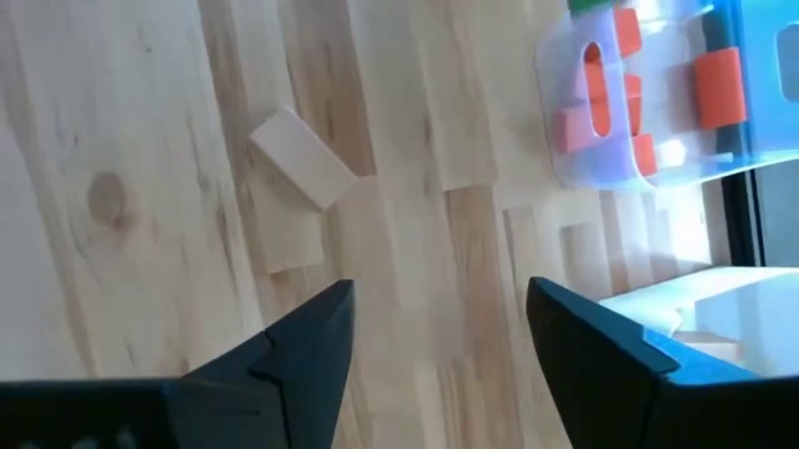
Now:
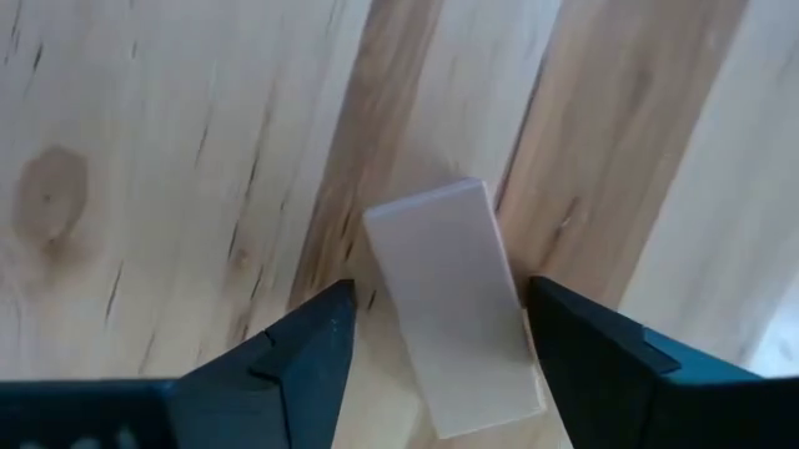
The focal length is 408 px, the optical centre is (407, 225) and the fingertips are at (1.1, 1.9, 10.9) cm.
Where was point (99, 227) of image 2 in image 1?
[135, 204]
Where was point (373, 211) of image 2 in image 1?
[252, 134]
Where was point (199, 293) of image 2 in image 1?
[195, 219]
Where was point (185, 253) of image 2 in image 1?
[180, 200]
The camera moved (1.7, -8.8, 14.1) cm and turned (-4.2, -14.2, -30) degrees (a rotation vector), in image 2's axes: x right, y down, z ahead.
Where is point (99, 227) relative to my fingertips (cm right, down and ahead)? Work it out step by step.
Match in image 1: (135, 204)
Lens distortion: small
Without the rotation = (135, 204) rotated by (4.2, 14.2, 30) degrees = (303, 82)
Shift in x = 303 - 99 = 204 px
Pixels from centre = 303 - 407 = -104 px
Depth = (focal length * move right - pixels from centre * move ahead) / shift = (408 * 1.7 - (-104) * 14.1) / 204 = (693.6 - (-1466.4)) / 204 = 2160 / 204 = 10.6 cm
Right of the camera = (x - centre x) * depth / focal length = (99 - 407) * 10.6 / 408 = -8.0 cm
Down from the camera = (y - centre y) * depth / focal length = (227 - 225) * 10.6 / 408 = 0.1 cm
From the fingertips = (right, down, depth) - fingertips = (-8.0, 0.1, 10.6) - (1.1, 1.9, 10.9) = (-9.1, -1.8, -0.3) cm
Between the fingers? no
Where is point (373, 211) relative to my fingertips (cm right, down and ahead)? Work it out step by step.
Match in image 1: (252, 134)
Lens distortion: small
Without the rotation = (252, 134) rotated by (4.2, 14.2, 30) degrees = (424, 69)
Shift in y = 69 - 211 = -142 px
Pixels from centre = 69 - 225 = -156 px
Depth = (focal length * move down - pixels from centre * move ahead) / shift = (408 * (-8.8) - (-156) * 14.1) / (-142) = (-3590.4 - (-2199.6)) / (-142) = -1390.8 / (-142) = 9.8 cm
Right of the camera = (x - centre x) * depth / focal length = (373 - 407) * 9.8 / 408 = -0.8 cm
Down from the camera = (y - centre y) * depth / focal length = (211 - 225) * 9.8 / 408 = -0.3 cm
From the fingertips = (right, down, depth) - fingertips = (-0.8, -0.3, 9.8) - (1.1, 1.9, 10.9) = (-1.9, -2.2, -1.1) cm
Between the fingers? no
